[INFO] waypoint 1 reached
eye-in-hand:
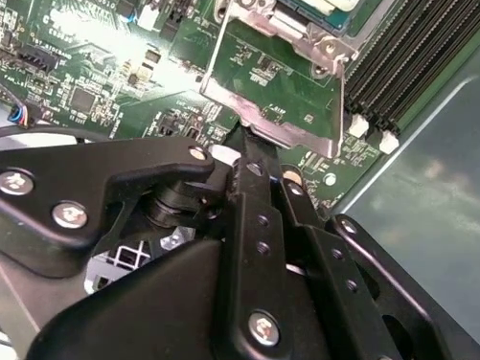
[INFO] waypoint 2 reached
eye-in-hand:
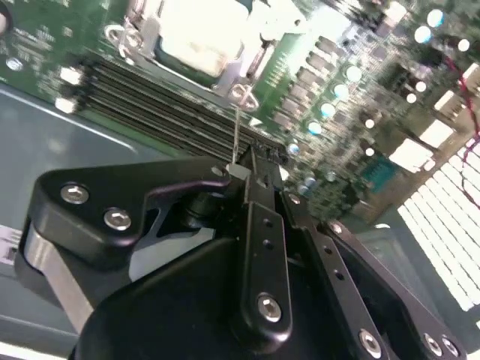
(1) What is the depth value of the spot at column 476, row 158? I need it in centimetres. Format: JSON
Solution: {"answer_cm": 16.4}
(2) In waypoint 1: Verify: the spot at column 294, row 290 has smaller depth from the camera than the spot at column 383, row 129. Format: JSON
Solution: {"answer": true}
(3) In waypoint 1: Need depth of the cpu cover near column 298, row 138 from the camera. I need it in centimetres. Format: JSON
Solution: {"answer_cm": 15.5}
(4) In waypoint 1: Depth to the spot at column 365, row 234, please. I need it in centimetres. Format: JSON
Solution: {"answer_cm": 12.2}
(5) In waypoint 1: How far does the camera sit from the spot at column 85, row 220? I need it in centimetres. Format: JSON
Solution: {"answer_cm": 6.9}
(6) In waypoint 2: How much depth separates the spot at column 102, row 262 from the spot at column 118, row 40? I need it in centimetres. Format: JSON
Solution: {"answer_cm": 11.1}
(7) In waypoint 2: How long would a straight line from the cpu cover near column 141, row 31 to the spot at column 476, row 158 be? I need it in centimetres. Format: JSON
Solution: {"answer_cm": 20.3}
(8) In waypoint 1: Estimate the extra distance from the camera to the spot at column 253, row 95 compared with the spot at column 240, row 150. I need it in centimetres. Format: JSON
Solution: {"answer_cm": 5.1}
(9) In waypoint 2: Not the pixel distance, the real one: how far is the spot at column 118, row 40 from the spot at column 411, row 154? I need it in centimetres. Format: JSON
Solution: {"answer_cm": 19.4}
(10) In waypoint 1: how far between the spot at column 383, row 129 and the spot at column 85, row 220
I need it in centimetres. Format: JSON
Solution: {"answer_cm": 17.1}
